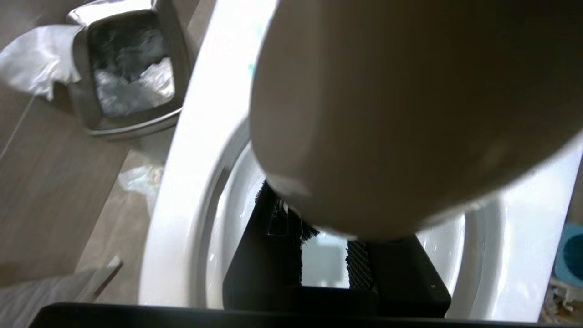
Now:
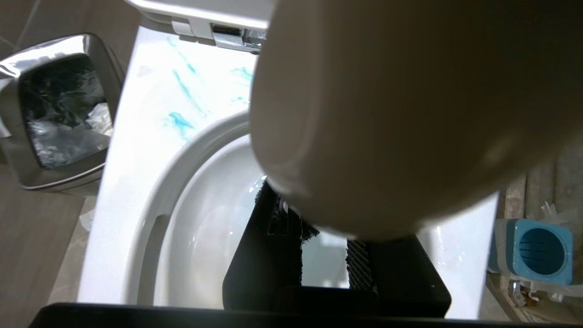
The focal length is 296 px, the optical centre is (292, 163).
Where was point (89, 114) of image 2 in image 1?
[142, 73]
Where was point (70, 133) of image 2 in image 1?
[127, 87]
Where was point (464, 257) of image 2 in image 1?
[530, 239]
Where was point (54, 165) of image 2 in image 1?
[114, 114]
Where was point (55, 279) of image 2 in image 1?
[91, 231]
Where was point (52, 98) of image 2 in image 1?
[113, 53]
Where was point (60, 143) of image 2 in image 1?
[120, 95]
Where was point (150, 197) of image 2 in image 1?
[221, 144]
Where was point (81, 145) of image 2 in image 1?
[138, 99]
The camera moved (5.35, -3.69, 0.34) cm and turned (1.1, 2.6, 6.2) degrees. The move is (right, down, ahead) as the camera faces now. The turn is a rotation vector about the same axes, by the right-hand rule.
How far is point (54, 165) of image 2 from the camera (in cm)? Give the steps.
In image 1: (114, 114)
Lens distortion: small
With the camera's turn undone = (114, 114) rotated by (-1.1, -2.6, -6.2) degrees = (92, 139)
Disparity in x = 92 - 54 = 38 px
Pixels from centre = 92 - 292 = -200 px
Depth = (focal length * move right - pixels from centre * move ahead) / disparity = (296 * 5.35 - (-200) * 0.34) / 38 = (1583.6 - (-68)) / 38 = 1651.6 / 38 = 43.5 cm
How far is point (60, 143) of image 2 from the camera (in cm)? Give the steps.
In image 1: (120, 95)
Lens distortion: small
With the camera's turn undone = (120, 95) rotated by (-1.1, -2.6, -6.2) degrees = (96, 119)
Disparity in x = 96 - 60 = 36 px
Pixels from centre = 96 - 292 = -196 px
Depth = (focal length * move right - pixels from centre * move ahead) / disparity = (296 * 5.35 - (-196) * 0.34) / 36 = (1583.6 - (-66.64)) / 36 = 1650.24 / 36 = 45.8 cm
